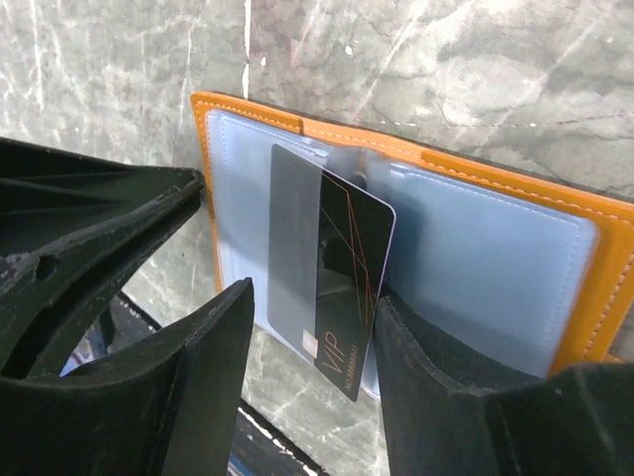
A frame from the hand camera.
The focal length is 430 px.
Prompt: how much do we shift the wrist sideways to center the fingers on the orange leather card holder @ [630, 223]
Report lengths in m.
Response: 0.073 meters right

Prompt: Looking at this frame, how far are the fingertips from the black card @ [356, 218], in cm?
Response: 3.3 centimeters

